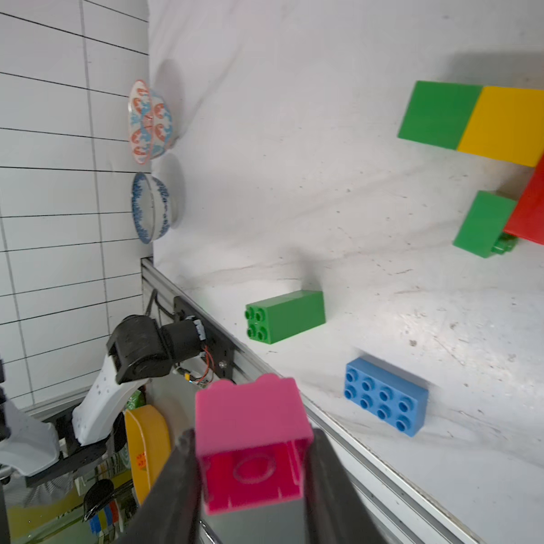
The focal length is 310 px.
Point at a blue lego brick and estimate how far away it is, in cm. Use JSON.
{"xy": [388, 395], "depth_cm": 24.2}
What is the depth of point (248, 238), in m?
0.396
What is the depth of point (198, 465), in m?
0.082
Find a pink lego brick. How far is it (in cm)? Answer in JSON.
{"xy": [255, 435], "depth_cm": 8.3}
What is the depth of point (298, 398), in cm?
9.3
